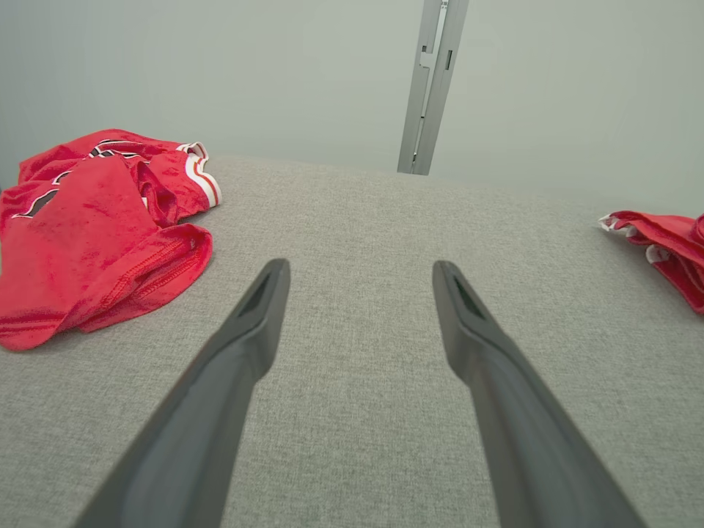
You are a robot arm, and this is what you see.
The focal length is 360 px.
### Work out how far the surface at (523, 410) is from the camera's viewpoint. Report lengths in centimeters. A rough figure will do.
From where the picture was taken, the surface at (523, 410) is about 6 centimeters away.

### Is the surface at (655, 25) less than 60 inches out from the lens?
Yes.

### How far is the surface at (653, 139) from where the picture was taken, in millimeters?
The range from the camera to the surface at (653, 139) is 761 millimeters.

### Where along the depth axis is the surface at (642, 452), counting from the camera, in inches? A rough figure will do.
Looking through the camera, the surface at (642, 452) is about 8 inches away.

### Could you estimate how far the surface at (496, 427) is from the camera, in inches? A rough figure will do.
The distance from the camera to the surface at (496, 427) is 3 inches.

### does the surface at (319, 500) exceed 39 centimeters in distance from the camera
No.

